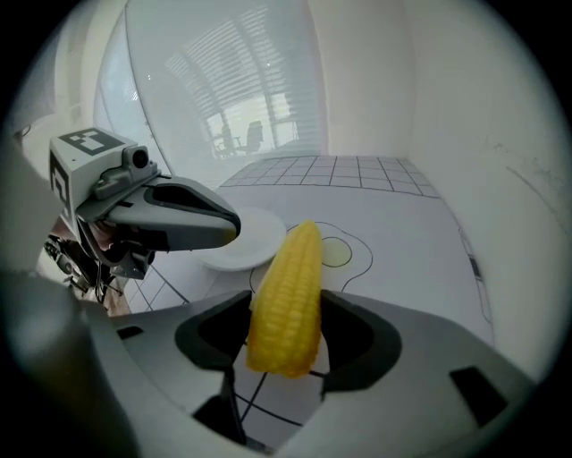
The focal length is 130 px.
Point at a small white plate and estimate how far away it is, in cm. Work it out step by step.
Pixel: (263, 231)
Edges: (216, 269), (275, 214)
Size in pixels = sqrt((275 - 216)^2 + (269 - 214)^2) = 81 px
Real size: about 11.8 cm
Depth = focal length * real size / size in pixels = 130 * 11.8 / 81 = 18.9 cm
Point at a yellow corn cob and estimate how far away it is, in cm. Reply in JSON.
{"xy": [284, 322], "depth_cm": 6.7}
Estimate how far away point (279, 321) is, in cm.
6.7
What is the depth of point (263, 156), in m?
0.54
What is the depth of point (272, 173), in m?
0.40
